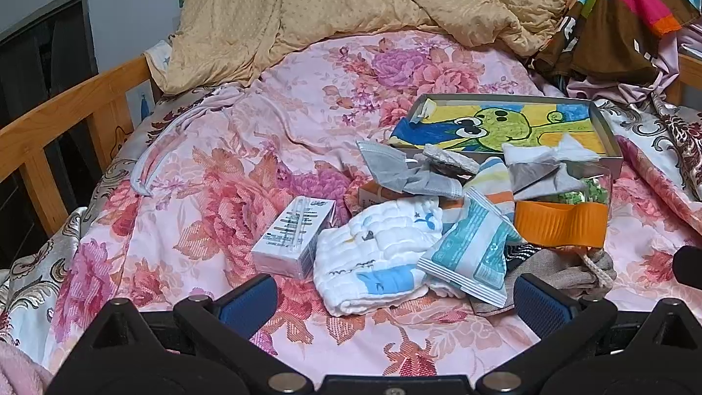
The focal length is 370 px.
<question>If the white-and-grey sock at pixel (543, 165) were shoved straight toward the grey face mask, which way would it slide in the camera's view, left or right? Answer in JSON.</question>
<answer>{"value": "left"}</answer>
<question>If a fog effect that thickens with distance were added to this image, which of the green cartoon drawing or the grey face mask would look more washed out? Answer in JSON.</question>
<answer>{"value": "the green cartoon drawing"}</answer>
<question>The teal-and-white sachet at pixel (470, 250) would fall on which page of a book spread, right or left, if the image is printed as-is? Answer in JSON.</question>
<answer>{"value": "right"}</answer>
